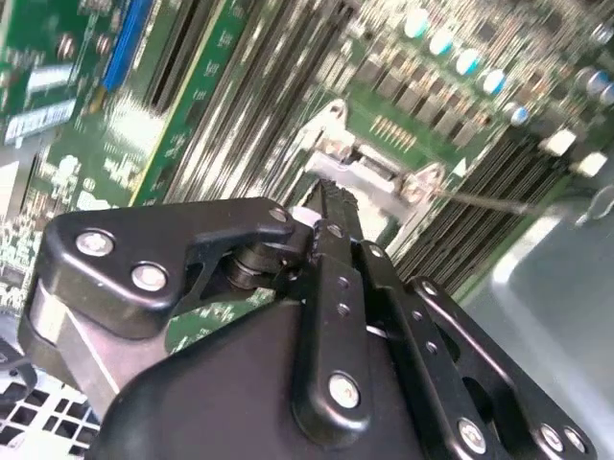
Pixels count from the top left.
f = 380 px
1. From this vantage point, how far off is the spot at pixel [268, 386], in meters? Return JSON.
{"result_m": 0.064}
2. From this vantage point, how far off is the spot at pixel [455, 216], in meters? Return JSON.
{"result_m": 0.191}
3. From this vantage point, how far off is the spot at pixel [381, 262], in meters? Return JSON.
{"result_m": 0.124}
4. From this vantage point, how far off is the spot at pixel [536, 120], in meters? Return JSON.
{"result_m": 0.160}
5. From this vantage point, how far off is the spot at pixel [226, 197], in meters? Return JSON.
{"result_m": 0.182}
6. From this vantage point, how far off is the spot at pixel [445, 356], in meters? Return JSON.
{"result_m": 0.084}
